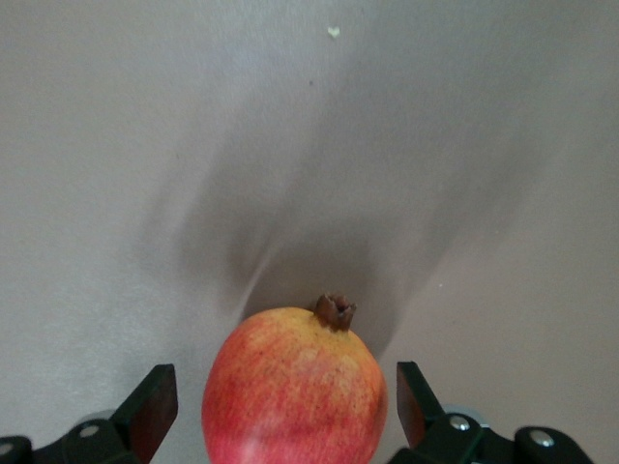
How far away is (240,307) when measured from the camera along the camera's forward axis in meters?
0.192

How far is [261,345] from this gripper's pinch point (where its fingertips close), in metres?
0.025

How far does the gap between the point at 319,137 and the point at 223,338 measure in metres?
0.113

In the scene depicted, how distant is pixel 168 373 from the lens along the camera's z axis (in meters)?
0.141

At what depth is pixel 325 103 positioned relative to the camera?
17.6cm

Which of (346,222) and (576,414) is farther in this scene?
(576,414)

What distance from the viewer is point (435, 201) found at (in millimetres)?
193

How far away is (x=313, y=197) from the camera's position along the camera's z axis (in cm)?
18.5

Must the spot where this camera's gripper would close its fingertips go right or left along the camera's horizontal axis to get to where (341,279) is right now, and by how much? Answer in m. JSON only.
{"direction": "right", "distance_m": 0.026}

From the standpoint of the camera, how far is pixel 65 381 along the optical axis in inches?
7.43

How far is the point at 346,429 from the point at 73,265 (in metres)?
0.145

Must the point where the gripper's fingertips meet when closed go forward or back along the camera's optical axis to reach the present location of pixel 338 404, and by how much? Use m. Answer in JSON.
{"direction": "back", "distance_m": 0.026}

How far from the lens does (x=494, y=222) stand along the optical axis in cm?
19.9

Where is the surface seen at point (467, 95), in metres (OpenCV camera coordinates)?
(0.076, -0.068, 0.183)

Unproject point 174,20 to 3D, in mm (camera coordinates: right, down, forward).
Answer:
(-59, -92, 160)

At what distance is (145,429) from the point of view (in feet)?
0.397

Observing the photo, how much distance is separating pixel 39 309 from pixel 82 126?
0.091m

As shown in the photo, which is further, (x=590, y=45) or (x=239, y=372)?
(x=590, y=45)

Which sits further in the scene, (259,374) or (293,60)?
(293,60)

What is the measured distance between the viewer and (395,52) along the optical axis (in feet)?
0.572

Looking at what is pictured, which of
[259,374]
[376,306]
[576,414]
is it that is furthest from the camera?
[576,414]

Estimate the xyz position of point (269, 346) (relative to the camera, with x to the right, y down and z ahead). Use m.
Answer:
(-0.017, 0.044, 0.146)

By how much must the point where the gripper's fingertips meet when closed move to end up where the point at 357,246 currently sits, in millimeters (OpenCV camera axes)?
(34, -53, 29)

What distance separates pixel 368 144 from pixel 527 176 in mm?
88

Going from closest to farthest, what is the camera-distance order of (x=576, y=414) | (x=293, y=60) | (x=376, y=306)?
(x=293, y=60) < (x=376, y=306) < (x=576, y=414)

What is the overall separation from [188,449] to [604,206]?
10.42 inches

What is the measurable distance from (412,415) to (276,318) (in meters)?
0.064
